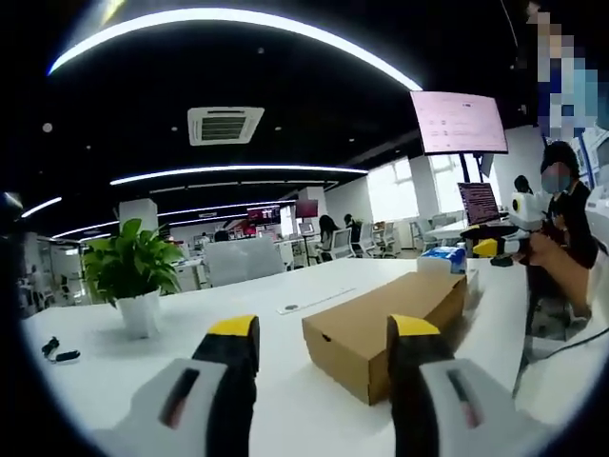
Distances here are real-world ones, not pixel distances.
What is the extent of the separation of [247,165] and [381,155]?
3249 millimetres

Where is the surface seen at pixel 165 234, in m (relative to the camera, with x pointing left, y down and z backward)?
(4.346, 0.097, -4.444)

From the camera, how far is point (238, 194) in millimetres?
5423

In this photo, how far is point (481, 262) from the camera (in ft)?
2.030

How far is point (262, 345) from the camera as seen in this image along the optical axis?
0.378 meters

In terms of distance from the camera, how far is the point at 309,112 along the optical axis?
8.558 feet

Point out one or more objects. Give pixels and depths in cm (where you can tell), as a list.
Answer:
- closed cardboard shoe box [366,322]: 25.5 cm
- potted plant [133,276]
- white table [282,348]: 35.8 cm

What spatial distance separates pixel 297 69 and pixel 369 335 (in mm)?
2414

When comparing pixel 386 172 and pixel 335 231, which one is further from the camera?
pixel 386 172

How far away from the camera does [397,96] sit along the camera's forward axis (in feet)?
7.772

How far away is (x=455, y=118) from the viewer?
0.759m

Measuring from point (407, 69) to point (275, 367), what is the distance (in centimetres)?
287.8

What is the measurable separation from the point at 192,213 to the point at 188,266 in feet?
9.744

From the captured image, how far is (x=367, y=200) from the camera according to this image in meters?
5.643

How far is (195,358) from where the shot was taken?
58mm

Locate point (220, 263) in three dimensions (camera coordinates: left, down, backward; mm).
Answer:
(595, 193, -1097)

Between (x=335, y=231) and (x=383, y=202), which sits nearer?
(x=335, y=231)

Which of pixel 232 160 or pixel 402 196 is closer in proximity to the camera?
pixel 232 160
